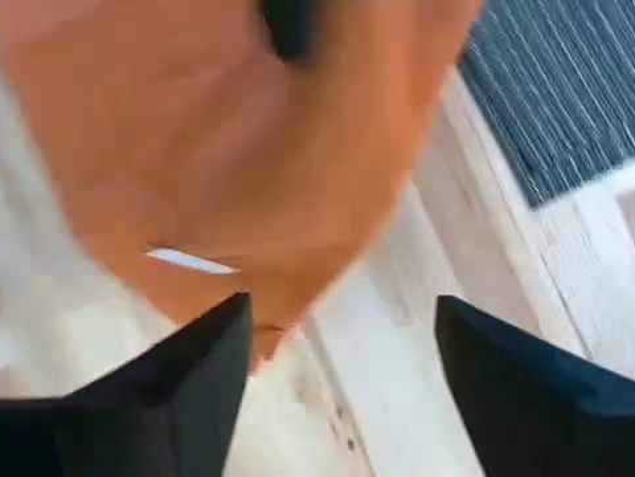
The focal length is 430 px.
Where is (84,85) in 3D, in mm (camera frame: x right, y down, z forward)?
(-131, -86, 236)

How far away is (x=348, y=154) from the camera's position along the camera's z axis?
8.69 inches

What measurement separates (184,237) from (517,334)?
19.4 cm

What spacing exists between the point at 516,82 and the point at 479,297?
0.111 metres

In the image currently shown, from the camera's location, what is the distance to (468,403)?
0.090m

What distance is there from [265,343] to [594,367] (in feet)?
0.632

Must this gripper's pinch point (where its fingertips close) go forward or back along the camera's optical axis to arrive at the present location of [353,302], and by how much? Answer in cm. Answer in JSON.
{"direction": "forward", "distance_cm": 12.7}

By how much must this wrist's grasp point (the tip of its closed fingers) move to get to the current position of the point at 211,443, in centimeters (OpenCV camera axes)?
(-2.7, 1.8, -3.3)

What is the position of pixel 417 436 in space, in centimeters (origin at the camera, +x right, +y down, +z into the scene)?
(5.6, 11.1, 24.0)

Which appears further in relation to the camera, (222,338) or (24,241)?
(24,241)

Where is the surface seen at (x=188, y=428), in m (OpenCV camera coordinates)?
(-0.020, 0.029, 0.065)

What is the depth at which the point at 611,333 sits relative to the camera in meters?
0.226

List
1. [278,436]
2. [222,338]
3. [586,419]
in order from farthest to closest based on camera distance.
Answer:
1. [278,436]
2. [222,338]
3. [586,419]

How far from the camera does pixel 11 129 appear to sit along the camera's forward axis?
243 mm

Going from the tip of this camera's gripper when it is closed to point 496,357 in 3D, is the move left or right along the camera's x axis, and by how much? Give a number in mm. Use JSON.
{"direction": "right", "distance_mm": 25}

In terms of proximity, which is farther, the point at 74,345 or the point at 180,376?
the point at 74,345

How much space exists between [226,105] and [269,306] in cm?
11.2

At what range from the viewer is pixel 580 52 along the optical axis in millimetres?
213

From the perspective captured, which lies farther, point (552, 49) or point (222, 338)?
point (552, 49)

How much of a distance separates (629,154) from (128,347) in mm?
289

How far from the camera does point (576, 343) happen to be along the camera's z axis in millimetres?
228

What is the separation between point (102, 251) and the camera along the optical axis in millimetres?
245

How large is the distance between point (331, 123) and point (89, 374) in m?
0.205

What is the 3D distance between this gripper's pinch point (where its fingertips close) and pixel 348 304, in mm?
128

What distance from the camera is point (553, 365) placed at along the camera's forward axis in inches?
2.76

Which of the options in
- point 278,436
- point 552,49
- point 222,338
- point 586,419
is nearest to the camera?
point 586,419

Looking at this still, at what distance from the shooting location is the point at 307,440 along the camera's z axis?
246 mm
